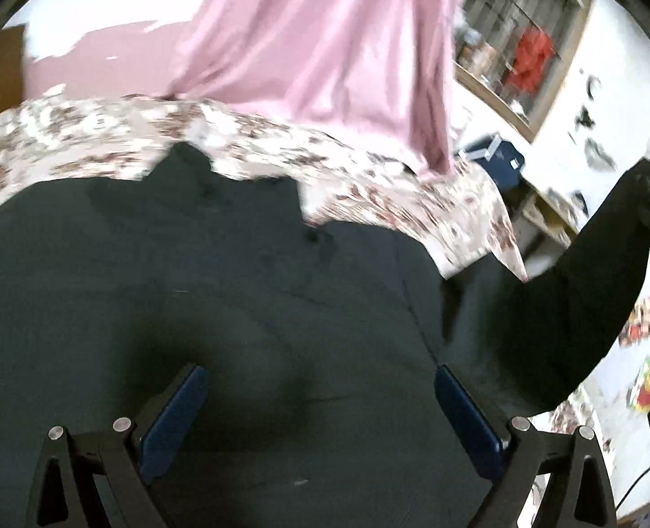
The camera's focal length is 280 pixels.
**Question:** Who's closer to the camera, the floral bedspread seen at [370, 190] or the spot at pixel [270, 95]?
**Answer:** The floral bedspread seen at [370, 190], it seems.

**Question:** Who's closer to the camera, the spot at pixel [296, 501] or the spot at pixel [185, 307]?
**Answer:** The spot at pixel [296, 501], it seems.

**Question:** Who's closer to the camera, the spot at pixel [216, 185] or the spot at pixel [142, 279]?
**Answer:** The spot at pixel [142, 279], it seems.

**Question:** Who's closer to the camera, the spot at pixel [267, 74] or the spot at pixel [286, 404]?
**Answer:** The spot at pixel [286, 404], it seems.

**Question:** What is the distance between the spot at pixel [296, 501] and the floral bedspread seen at [370, 190], measured point to point? Roughly is fine.
**Answer:** The distance is about 455 mm.

